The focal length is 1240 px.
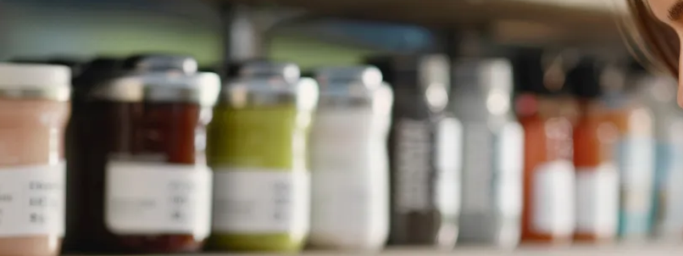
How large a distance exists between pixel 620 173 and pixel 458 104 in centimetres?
30

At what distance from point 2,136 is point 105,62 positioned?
0.17 m

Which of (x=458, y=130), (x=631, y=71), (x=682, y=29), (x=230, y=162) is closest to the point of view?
(x=682, y=29)

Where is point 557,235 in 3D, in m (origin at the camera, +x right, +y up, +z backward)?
(0.27, -0.13, -1.52)

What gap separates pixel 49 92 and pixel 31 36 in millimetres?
420

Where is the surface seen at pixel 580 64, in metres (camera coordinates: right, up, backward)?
(0.32, 0.08, -1.63)

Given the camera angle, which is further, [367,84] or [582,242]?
[582,242]

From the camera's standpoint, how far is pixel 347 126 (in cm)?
127

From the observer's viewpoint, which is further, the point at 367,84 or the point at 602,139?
the point at 602,139

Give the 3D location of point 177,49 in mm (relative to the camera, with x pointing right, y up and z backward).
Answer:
(-208, 99, -1588)

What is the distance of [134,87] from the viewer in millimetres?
1132

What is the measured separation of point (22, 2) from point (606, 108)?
29.3 inches

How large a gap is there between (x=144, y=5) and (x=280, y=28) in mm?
201

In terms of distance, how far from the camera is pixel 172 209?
3.68 feet

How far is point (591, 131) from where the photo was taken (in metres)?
1.59

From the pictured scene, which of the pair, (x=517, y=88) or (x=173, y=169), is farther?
(x=517, y=88)

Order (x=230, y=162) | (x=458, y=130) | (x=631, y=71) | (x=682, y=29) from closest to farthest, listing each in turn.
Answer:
(x=682, y=29)
(x=230, y=162)
(x=458, y=130)
(x=631, y=71)

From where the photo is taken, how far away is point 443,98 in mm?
1421

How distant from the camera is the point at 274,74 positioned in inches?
47.8

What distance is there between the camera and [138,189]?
3.66ft

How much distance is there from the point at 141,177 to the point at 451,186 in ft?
1.34

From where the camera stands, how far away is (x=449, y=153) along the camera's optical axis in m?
1.39

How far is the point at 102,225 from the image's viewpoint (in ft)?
3.74
